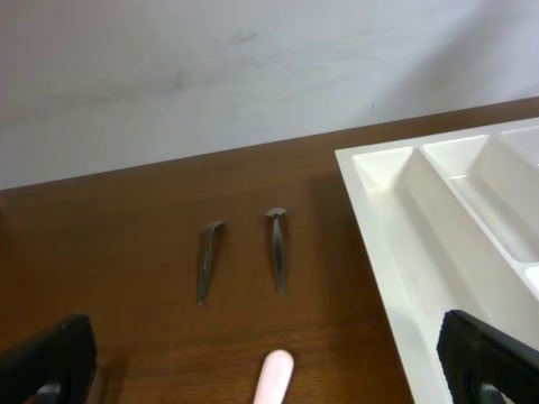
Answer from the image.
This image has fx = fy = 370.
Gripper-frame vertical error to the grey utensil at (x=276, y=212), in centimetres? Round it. down: 13
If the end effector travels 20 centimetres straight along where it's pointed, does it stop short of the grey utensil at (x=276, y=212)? Yes.
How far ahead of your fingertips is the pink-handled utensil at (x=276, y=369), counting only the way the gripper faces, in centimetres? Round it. 11
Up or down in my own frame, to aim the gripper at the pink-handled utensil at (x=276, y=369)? down
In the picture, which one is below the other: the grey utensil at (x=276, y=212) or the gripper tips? The gripper tips.
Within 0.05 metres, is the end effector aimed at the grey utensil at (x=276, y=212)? No.
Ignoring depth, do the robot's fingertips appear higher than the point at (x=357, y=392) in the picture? Yes.
